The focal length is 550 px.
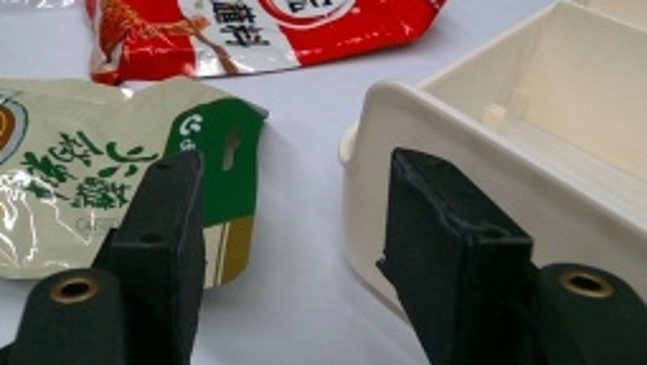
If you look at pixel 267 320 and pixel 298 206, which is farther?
pixel 298 206

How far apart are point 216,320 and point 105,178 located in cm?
8.3

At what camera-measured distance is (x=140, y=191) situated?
0.085 m

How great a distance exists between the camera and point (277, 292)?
0.664 feet

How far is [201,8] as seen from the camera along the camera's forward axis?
33.0 centimetres

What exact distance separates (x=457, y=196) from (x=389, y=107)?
0.061 meters

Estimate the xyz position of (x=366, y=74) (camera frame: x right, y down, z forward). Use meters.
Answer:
(0.023, -0.060, 0.307)

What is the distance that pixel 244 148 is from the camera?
8.45 inches

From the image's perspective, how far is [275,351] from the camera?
0.186 m

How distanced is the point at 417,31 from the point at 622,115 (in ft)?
0.388

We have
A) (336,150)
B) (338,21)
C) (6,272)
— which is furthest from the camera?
(338,21)

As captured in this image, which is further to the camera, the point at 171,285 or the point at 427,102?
the point at 427,102

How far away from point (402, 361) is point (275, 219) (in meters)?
0.073

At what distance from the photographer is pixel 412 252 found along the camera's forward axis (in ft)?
0.301

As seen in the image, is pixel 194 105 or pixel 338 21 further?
pixel 338 21

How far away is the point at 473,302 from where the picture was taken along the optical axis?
0.076 meters

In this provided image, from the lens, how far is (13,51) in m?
0.299

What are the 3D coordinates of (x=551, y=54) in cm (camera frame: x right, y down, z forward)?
(9.9, -5.6, 25.3)

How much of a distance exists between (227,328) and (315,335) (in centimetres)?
3.0

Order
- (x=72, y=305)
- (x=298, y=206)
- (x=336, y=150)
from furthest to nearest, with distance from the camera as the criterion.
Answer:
(x=336, y=150)
(x=298, y=206)
(x=72, y=305)

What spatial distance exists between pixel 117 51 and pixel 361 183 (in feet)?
0.591

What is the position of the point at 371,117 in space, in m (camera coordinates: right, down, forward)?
(0.012, -0.017, 0.149)

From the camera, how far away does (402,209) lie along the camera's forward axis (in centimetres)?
9.5
